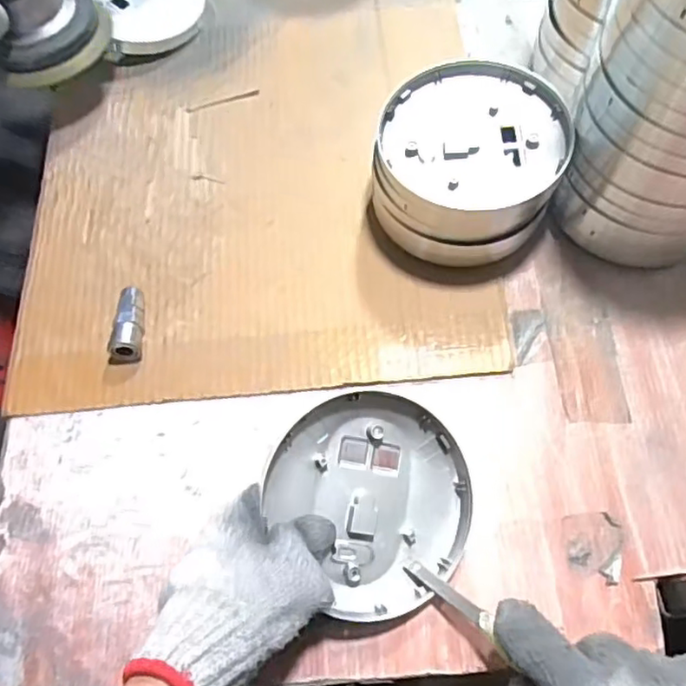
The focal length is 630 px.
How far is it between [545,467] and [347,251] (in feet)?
0.72

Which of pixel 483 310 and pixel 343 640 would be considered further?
pixel 483 310

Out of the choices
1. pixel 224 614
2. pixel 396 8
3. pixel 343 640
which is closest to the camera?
pixel 224 614

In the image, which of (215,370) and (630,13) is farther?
(215,370)

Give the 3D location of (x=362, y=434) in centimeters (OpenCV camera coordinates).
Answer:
(1.3, 5.9, 40.8)

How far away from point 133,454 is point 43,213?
0.23 metres

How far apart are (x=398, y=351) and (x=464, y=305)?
64mm

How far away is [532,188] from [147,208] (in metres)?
0.31

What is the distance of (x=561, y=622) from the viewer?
1.272 ft

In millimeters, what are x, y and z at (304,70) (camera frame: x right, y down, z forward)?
(-35, -249, 581)

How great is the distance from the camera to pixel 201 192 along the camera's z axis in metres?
0.53

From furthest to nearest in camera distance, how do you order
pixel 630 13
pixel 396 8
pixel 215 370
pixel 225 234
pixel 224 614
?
pixel 396 8
pixel 225 234
pixel 215 370
pixel 630 13
pixel 224 614

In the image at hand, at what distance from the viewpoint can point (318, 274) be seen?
495 mm

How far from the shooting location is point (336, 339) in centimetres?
47.0

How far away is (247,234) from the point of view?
1.673 ft

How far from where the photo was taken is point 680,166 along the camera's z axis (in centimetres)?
40.8

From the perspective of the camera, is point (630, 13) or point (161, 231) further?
point (161, 231)

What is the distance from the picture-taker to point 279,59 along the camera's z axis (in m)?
0.59

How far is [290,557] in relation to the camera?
1.123 ft

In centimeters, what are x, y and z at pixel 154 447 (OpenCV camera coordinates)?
(-13.4, 7.4, 44.8)

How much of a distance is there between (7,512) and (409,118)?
0.40m

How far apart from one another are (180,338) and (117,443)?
89 mm

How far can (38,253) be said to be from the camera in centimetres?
51.3
